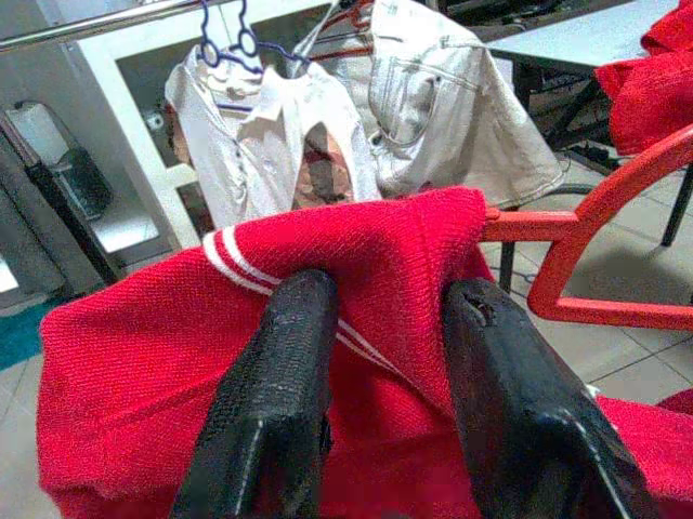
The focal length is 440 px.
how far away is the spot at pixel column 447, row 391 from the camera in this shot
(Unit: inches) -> About 3.8 in from the camera.
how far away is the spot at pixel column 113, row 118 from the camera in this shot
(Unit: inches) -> About 42.9 in from the camera.
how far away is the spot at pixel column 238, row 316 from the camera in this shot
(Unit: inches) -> About 4.2 in from the camera.
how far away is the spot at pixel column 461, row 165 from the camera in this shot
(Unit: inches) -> About 32.3 in from the camera.
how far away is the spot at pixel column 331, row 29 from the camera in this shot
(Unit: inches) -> About 29.4 in from the camera.
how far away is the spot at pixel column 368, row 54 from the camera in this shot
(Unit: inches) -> About 28.3 in from the camera.
